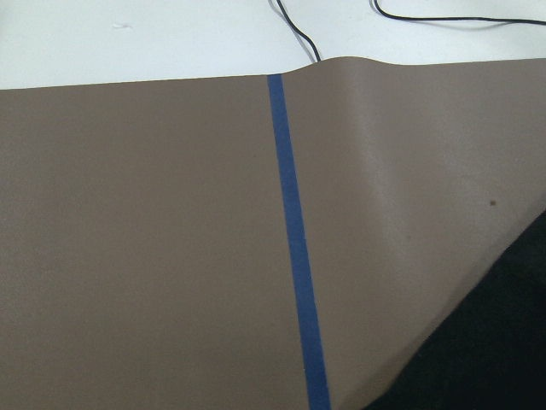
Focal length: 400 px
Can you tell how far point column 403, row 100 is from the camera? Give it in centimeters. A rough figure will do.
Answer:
I'd estimate 28 centimeters.
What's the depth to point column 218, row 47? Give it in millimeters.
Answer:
Somewhere near 441 millimeters.
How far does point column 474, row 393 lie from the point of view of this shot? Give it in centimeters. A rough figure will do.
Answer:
It's 19 centimeters away.
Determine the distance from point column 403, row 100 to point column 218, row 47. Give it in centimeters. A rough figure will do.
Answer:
Somewhere around 25 centimeters.
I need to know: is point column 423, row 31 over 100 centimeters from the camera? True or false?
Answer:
false
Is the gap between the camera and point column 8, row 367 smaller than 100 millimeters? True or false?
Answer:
false
